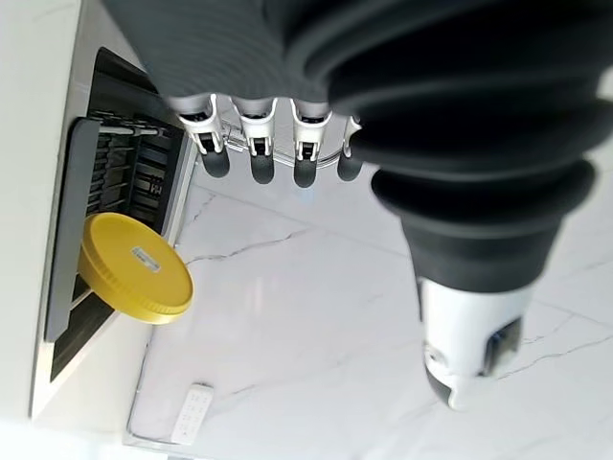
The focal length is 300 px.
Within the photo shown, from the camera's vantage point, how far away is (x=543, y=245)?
0.191 feet

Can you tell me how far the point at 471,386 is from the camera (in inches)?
3.17

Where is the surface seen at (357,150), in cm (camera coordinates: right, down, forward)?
(1.0, -2.2, 6.7)

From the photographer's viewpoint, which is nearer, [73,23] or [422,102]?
[422,102]

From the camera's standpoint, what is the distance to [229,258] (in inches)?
29.17

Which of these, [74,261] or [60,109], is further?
[74,261]

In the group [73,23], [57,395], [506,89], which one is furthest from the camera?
[57,395]

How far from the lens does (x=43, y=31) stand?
153 mm

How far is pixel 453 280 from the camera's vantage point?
0.067 meters

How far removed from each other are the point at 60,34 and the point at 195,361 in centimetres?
80.7

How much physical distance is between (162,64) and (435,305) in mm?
87

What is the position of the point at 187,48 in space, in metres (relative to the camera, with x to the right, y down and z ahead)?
(-0.027, -0.042, 0.063)

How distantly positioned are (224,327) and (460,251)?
814 millimetres

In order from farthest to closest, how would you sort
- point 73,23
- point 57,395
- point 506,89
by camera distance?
point 57,395
point 73,23
point 506,89

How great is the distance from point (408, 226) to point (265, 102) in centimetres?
8.1

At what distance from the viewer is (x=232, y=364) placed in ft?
2.757

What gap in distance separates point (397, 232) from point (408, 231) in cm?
74.6

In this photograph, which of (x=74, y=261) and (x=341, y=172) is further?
(x=74, y=261)

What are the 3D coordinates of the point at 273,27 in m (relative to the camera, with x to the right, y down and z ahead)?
(-0.007, -0.039, 0.053)

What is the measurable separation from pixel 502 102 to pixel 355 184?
2.303ft

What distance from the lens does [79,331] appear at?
354mm

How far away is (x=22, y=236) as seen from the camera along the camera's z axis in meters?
0.191

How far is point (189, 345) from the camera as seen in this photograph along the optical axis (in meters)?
0.800
